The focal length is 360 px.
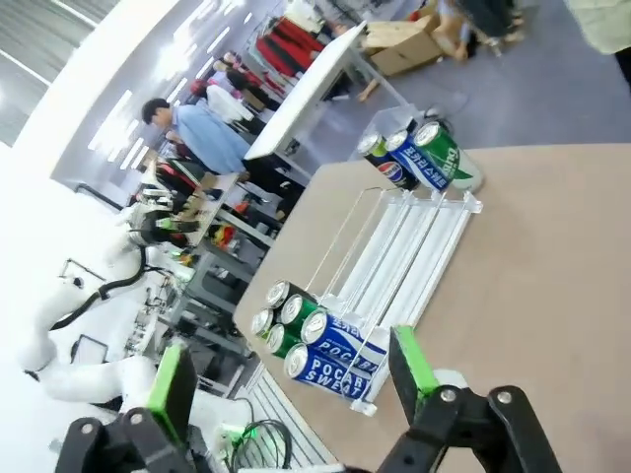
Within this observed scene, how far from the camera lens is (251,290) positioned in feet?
3.63

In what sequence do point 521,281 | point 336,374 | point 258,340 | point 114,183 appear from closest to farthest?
point 521,281, point 336,374, point 258,340, point 114,183

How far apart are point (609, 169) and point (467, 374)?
0.34 meters

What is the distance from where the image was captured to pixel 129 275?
3.035ft

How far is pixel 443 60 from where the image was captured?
2.81 m

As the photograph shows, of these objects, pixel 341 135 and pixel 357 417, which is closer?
pixel 357 417

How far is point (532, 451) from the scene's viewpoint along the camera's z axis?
0.07 metres

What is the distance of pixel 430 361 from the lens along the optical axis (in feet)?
1.54

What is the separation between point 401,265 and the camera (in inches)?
24.19

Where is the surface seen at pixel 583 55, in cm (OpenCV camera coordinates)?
(160.8, -113.2, 148.5)

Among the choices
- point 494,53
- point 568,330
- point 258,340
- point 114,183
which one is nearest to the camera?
point 568,330

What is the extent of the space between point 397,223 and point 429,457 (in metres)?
0.63

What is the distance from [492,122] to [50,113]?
454.9 cm

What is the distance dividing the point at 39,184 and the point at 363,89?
4.08m

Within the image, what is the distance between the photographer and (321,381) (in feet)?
1.55

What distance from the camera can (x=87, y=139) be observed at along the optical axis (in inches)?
156.93

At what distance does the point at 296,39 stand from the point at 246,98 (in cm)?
136.6

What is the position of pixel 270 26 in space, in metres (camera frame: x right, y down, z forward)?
(-0.570, -2.786, 3.959)

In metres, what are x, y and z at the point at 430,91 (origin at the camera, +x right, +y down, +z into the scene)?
(0.970, -1.290, 2.721)

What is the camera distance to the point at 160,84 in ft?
15.02

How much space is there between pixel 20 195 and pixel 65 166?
34.22 inches

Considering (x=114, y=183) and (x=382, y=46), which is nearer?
(x=382, y=46)

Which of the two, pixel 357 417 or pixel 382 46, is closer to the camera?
pixel 357 417
